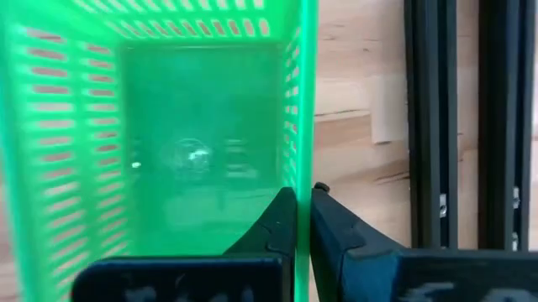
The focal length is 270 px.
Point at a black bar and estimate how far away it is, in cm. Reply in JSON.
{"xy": [430, 15], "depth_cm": 15.9}
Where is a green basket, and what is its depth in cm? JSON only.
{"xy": [157, 88], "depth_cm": 15.5}
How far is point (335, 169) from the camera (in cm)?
16.4
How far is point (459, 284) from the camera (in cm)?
3.5
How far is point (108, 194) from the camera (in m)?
0.147
